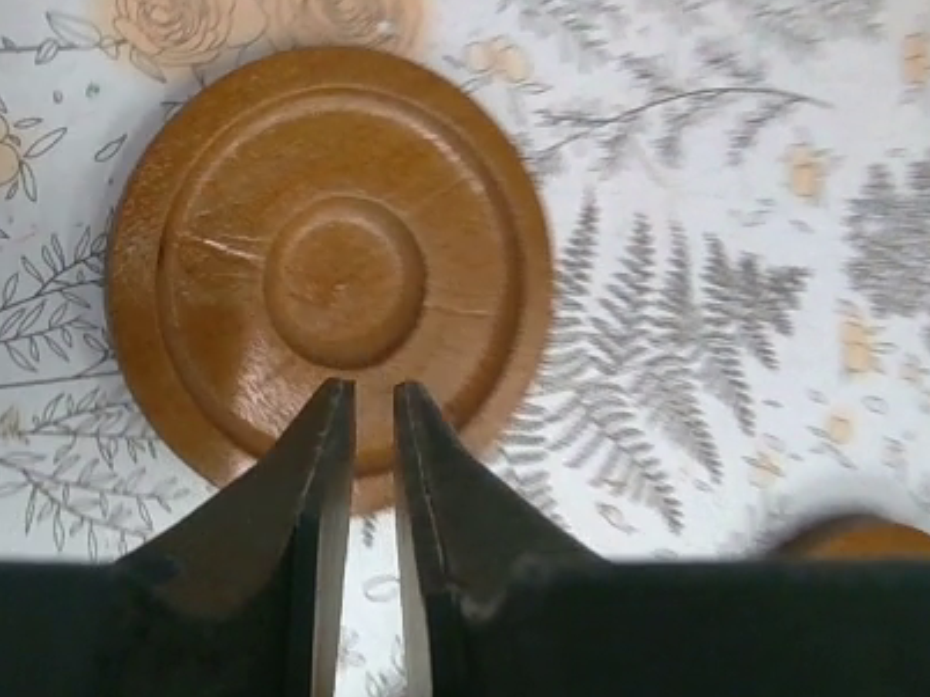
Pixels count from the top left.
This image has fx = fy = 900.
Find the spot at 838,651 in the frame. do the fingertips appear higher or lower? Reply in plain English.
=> In the frame, the fingertips appear higher than the spot at 838,651.
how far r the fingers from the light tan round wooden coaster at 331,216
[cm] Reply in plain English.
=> It's 6.9 centimetres.
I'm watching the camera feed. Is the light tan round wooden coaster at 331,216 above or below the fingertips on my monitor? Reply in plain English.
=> The light tan round wooden coaster at 331,216 appears above the fingertips in the image.
